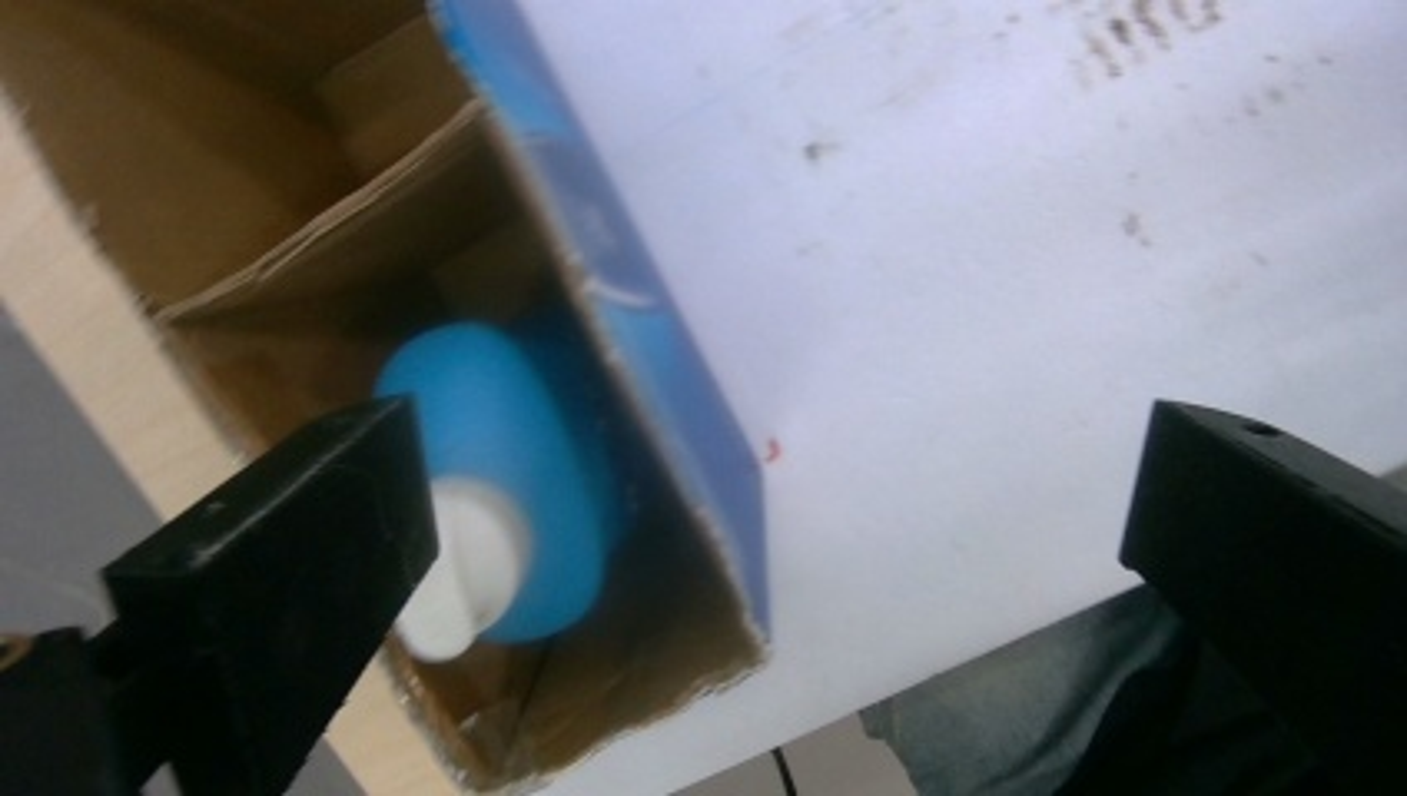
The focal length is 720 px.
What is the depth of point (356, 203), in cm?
17.1
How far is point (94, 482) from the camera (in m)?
1.118
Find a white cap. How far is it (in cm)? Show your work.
Pixel: (462, 598)
Endpoints: (447, 658), (488, 487)
Size in pixels = sqrt((488 - 447)^2 + (658 - 487)^2) = 176 px
Actual size: about 3.5 cm
Depth = focal length * actual size / size in pixels = 720 * 3.5 / 176 = 14.3 cm
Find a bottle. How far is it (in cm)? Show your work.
Pixel: (529, 485)
Endpoints: (491, 325), (522, 638)
Size in pixels = sqrt((522 - 491)^2 + (638 - 325)^2) = 315 px
Actual size: about 7.7 cm
Depth = focal length * actual size / size in pixels = 720 * 7.7 / 315 = 17.6 cm
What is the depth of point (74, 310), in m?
0.358
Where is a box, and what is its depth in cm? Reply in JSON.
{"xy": [296, 250], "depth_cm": 17.2}
